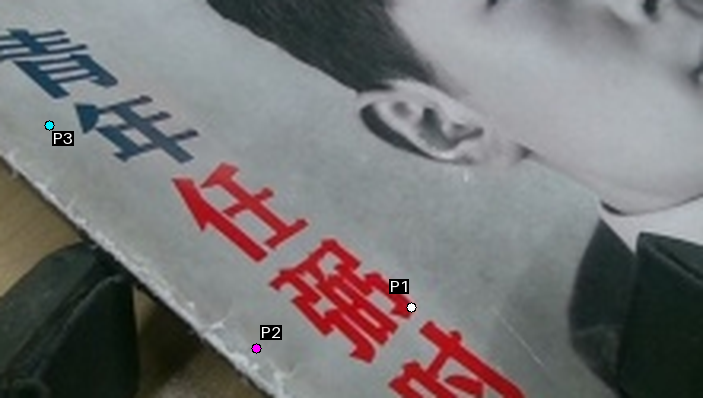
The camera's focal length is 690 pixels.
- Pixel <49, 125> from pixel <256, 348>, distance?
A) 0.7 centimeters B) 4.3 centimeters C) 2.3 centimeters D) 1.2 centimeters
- B
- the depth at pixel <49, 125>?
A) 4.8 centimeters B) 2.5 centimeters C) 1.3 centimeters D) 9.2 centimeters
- D
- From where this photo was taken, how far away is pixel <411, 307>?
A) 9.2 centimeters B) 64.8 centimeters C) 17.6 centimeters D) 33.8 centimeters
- A
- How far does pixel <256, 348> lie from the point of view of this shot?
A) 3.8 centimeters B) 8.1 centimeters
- B
